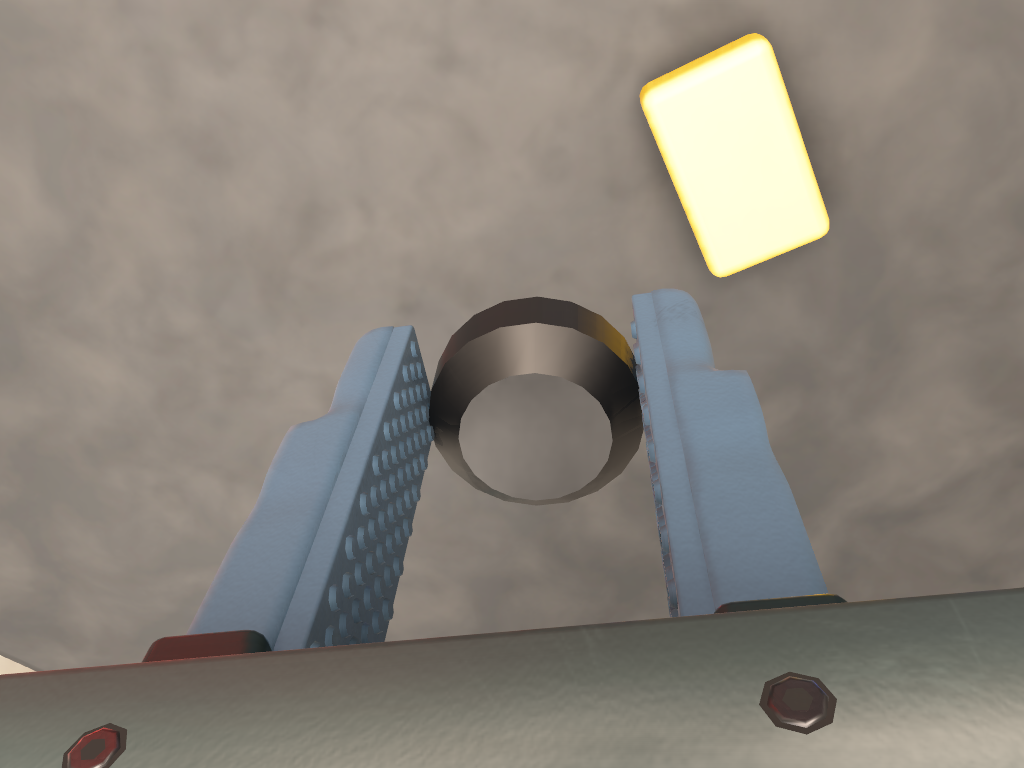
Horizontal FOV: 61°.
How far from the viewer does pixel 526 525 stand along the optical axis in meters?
0.404

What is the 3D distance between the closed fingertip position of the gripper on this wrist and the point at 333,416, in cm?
4.1

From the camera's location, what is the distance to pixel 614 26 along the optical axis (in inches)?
11.44

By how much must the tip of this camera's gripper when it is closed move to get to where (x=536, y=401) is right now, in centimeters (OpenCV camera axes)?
(0.1, 0.7, -1.1)

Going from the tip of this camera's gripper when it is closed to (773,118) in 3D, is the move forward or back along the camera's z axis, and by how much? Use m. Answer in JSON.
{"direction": "forward", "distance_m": 0.133}

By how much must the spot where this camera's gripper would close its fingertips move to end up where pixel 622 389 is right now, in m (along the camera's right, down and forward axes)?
(0.015, 0.006, -0.009)

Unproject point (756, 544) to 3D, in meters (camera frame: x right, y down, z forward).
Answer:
(0.025, 0.016, 0.087)

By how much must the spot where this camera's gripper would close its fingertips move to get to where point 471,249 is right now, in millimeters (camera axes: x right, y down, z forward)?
(-19, -48, 182)

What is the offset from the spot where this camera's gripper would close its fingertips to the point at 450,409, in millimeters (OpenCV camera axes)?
(-14, 9, -7)

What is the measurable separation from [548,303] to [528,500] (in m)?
0.035

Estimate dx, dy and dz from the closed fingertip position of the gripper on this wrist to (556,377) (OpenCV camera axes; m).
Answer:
(0.004, 0.004, -0.014)

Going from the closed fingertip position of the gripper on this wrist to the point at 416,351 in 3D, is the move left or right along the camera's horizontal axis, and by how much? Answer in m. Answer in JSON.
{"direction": "left", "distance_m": 0.019}

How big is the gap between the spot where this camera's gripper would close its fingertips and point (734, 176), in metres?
0.175

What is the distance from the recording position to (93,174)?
327 mm

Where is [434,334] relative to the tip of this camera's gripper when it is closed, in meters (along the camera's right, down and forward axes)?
(-0.035, -0.016, 0.202)

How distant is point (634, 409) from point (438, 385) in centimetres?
3.4

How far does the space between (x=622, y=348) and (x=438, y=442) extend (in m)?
0.036

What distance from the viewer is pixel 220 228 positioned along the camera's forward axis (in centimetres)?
33.6

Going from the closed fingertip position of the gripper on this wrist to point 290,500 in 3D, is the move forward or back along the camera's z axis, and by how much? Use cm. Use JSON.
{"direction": "back", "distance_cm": 4.3}

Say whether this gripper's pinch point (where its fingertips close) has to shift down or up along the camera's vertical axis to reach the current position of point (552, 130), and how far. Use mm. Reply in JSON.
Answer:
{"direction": "up", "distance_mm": 87}
